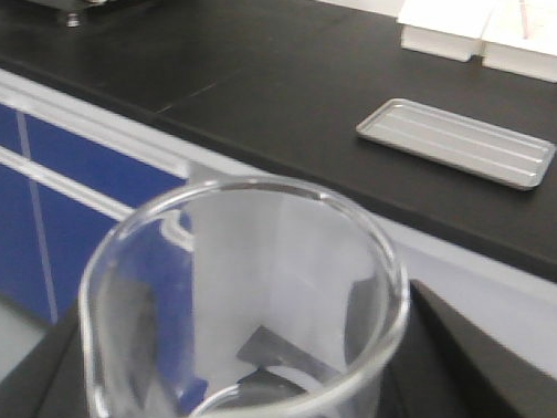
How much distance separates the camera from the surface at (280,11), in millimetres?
Close to 1263 millimeters.
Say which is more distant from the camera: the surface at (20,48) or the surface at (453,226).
That would be the surface at (20,48).
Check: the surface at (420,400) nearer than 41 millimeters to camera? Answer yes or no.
No
